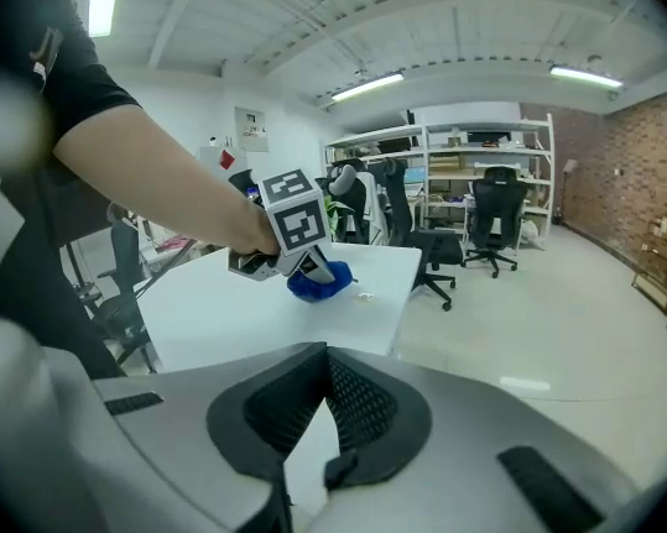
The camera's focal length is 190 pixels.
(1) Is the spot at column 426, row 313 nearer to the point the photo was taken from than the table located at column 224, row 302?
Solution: no
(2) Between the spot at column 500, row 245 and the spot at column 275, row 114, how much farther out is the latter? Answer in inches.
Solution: 27.9
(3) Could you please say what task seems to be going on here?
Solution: Handling or wiping with a blue item using a hand-held gripper.
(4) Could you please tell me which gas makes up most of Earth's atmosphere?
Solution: Nitrogen.
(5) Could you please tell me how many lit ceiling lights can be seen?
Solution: Three ceiling lights.
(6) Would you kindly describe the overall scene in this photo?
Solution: This is a wide-angle view of a bright indoor workspace with white walls, a brick wall on the right, and a pale, shiny floor. A person in dark clothing reaches over a white table, holding a gripper with black-and-white square markers against a blue object. Office chairs and white shelving stand in the background, and part of another gripper fills the foreground.
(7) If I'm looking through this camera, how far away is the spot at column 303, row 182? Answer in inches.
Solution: 7.8
